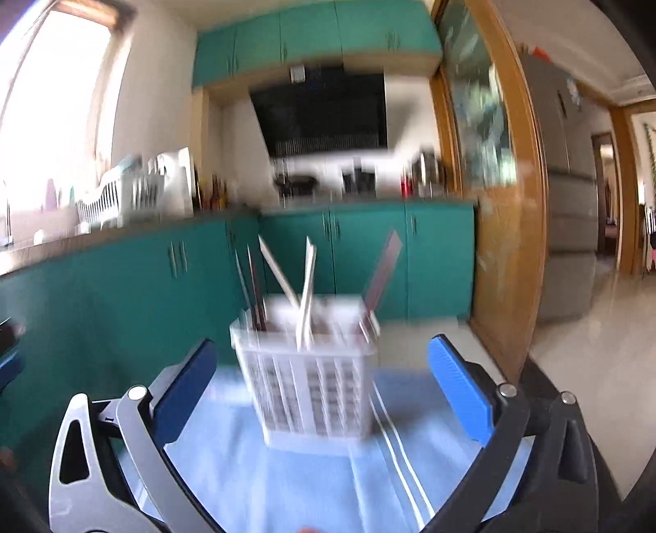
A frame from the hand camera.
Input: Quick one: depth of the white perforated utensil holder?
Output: 21.8 cm.
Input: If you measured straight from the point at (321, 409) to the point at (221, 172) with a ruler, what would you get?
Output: About 199.4 cm, straight-line.
